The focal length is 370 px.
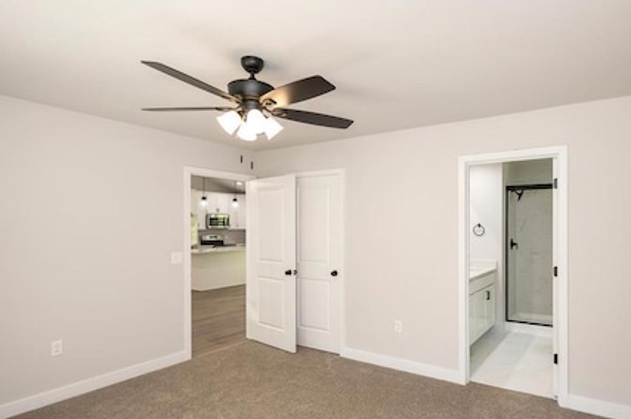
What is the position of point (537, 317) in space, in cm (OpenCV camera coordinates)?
(319, 155, 477)

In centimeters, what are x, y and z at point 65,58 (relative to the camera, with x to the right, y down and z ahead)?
(-147, -90, 257)

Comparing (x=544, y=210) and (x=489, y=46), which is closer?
(x=489, y=46)

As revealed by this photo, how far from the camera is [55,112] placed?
11.8 feet

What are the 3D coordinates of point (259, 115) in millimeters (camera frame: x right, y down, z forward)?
(-290, -517, 2199)

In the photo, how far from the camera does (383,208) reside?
3945 mm

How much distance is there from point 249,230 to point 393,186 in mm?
2142

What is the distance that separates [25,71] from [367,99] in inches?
90.7

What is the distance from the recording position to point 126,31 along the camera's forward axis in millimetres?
2173

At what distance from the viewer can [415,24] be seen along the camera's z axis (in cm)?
188

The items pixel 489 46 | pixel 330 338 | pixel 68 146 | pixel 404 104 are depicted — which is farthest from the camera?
pixel 330 338

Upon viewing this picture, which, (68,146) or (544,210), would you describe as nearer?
(68,146)

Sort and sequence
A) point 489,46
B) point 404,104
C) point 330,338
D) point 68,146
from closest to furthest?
point 489,46 < point 404,104 < point 68,146 < point 330,338

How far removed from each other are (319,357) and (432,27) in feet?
11.5

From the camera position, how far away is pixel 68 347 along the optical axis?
350 cm

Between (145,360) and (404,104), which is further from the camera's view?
(145,360)

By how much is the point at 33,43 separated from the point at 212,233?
7.37m

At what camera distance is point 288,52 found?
7.36 ft

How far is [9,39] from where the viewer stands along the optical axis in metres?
2.37

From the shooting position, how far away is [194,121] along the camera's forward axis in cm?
381

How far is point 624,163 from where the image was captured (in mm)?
2560

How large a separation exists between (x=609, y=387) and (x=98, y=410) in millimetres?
4103

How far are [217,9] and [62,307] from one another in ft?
9.75
